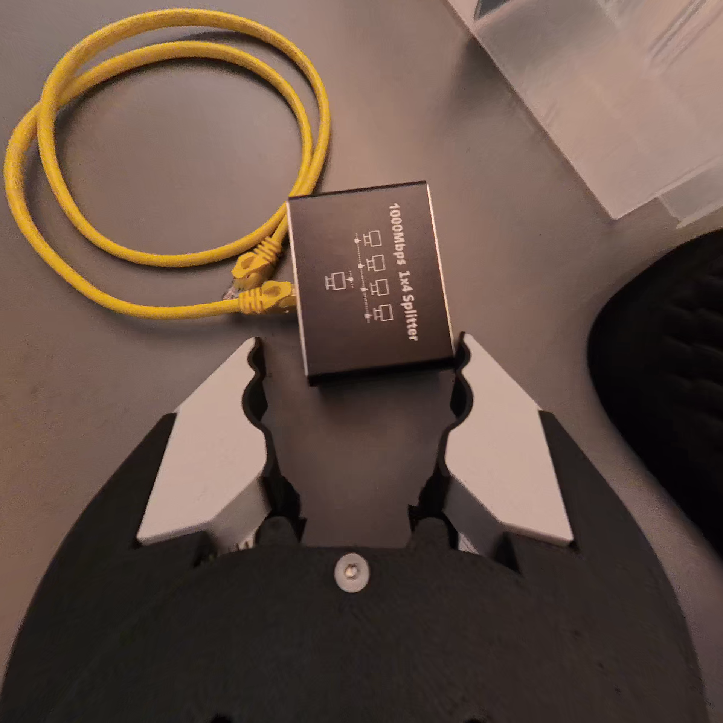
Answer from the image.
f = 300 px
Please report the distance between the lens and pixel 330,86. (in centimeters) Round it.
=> 17 centimeters
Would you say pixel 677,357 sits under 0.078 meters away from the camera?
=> no
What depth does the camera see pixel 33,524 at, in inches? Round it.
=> 6 inches
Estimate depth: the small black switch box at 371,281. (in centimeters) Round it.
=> 12 centimeters
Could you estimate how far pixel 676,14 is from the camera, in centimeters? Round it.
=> 10 centimeters
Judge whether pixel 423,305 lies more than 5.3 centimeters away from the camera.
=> yes
